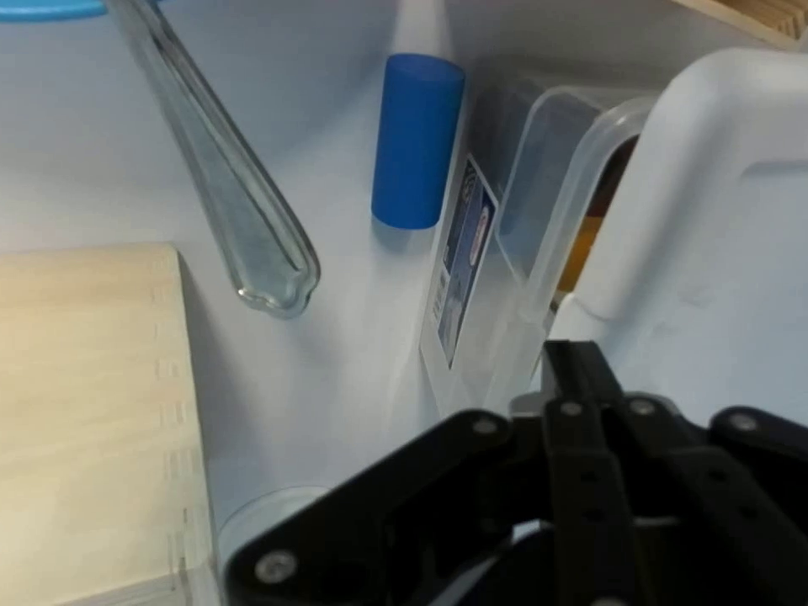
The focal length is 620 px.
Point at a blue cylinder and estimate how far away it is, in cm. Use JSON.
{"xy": [423, 78], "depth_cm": 22.1}
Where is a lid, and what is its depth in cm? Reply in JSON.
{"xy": [786, 293], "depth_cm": 21.6}
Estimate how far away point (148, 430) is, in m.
0.173
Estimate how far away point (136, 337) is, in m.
0.203
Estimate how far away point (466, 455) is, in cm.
11.1
